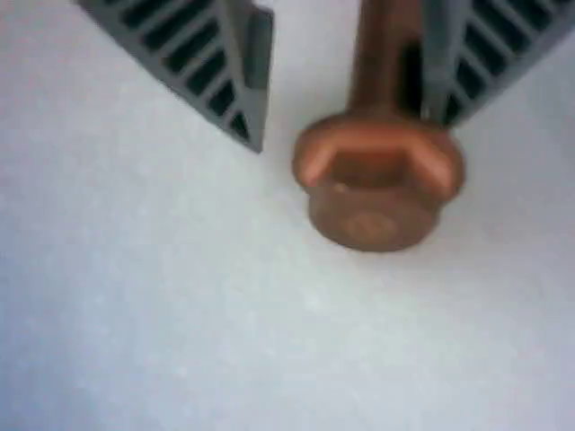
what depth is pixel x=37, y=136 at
5 in.
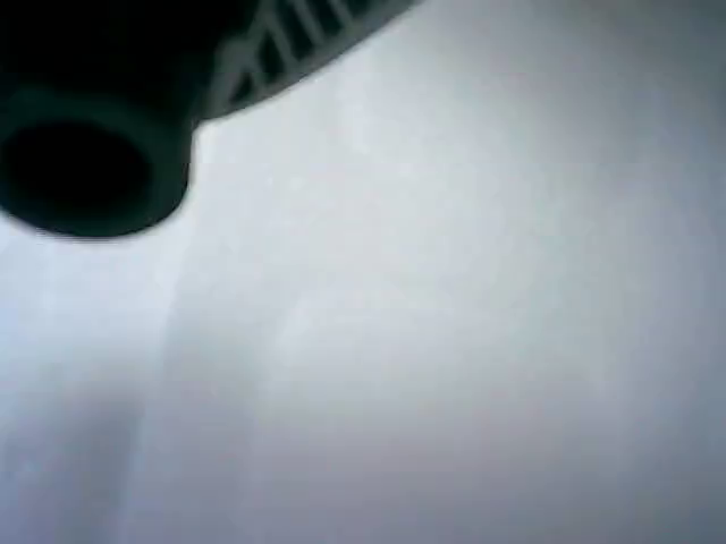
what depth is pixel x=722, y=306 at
8 in.
